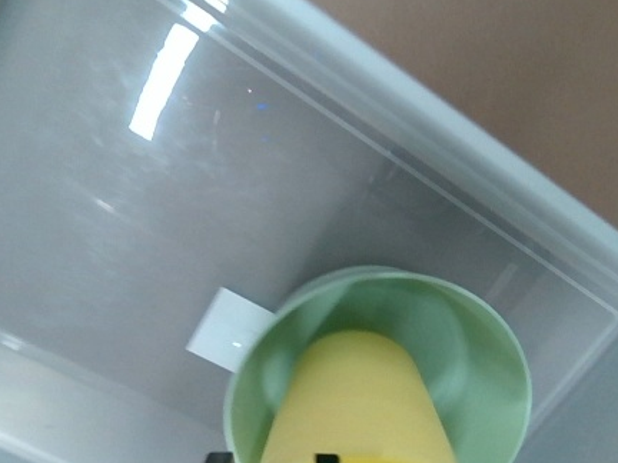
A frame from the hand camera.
I need the actual distance from the small white label at x=225, y=330 to the bowl at x=482, y=370, not the on-screen one. -> 11.5 cm.
I need the actual distance from the point at x=454, y=110 to the cup at x=361, y=427, not the on-screen one. -> 12.4 cm.
I need the actual distance from the point at x=605, y=290 to the point at x=209, y=292, not the on-screen one. -> 17.7 cm.
I need the actual distance from the point at x=551, y=425 to the point at x=209, y=397, not the on-screen one. -> 16.8 cm.
